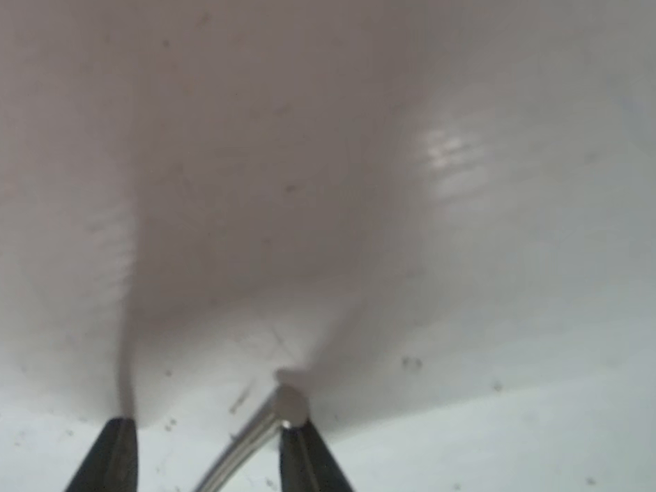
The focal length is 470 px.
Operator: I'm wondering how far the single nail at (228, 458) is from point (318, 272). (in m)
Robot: approximately 0.052m
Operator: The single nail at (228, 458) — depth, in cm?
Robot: approximately 10.7cm
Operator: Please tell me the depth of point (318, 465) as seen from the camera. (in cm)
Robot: approximately 8.7cm
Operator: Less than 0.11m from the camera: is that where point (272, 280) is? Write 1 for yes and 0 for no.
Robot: 1
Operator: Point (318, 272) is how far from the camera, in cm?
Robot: approximately 7.9cm
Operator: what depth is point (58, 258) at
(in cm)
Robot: approximately 7.3cm
